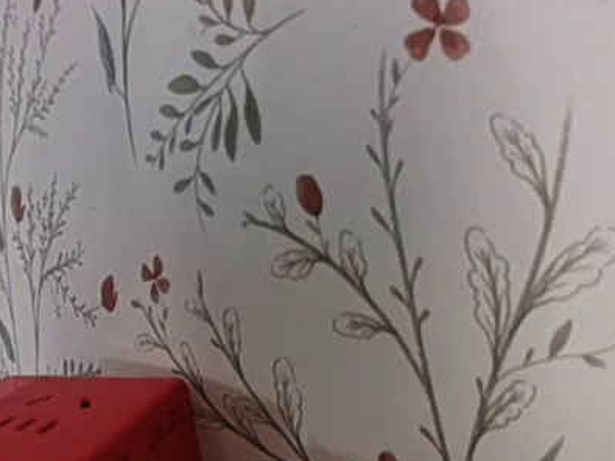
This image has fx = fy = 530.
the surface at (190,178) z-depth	11.9 centimetres
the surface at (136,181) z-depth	13.3 centimetres
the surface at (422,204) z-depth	8.4 centimetres
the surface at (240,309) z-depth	11.4 centimetres
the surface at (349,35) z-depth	8.8 centimetres
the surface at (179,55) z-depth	11.7 centimetres
